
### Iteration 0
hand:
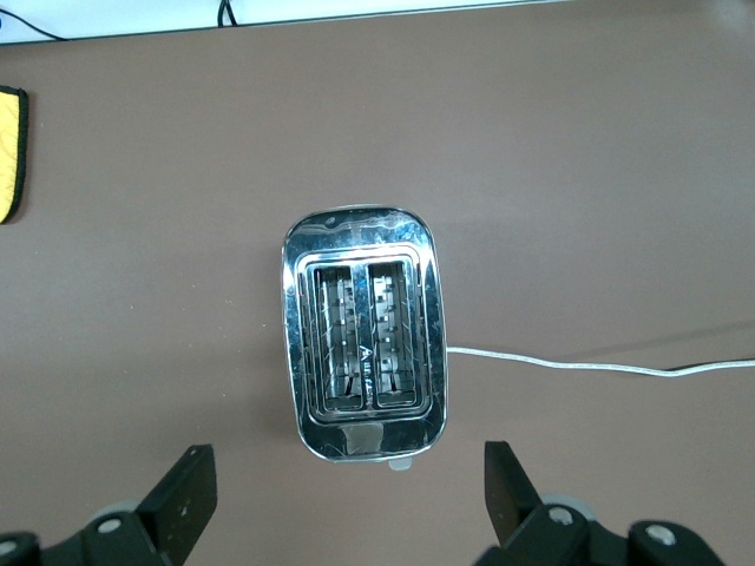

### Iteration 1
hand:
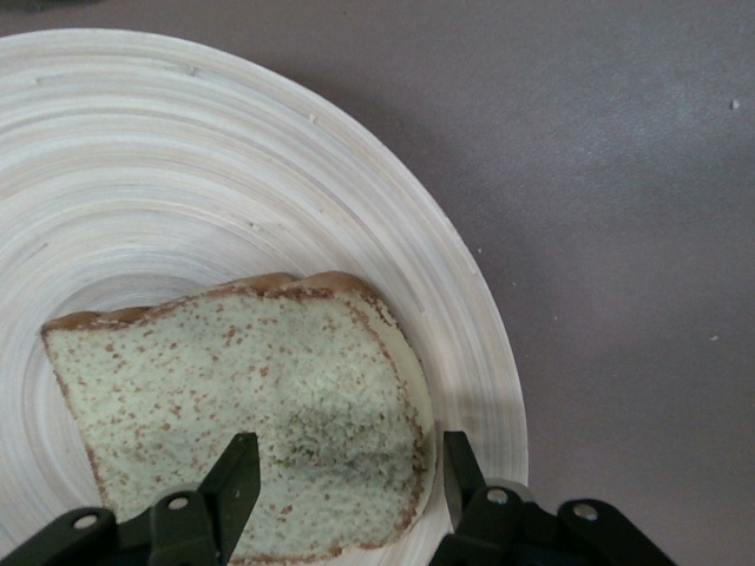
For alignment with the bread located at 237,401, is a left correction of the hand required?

Yes

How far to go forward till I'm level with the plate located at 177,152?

Approx. 0.7 centimetres

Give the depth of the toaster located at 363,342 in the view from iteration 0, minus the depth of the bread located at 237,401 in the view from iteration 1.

28.2 centimetres

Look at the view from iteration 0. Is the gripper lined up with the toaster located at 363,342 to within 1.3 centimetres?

No

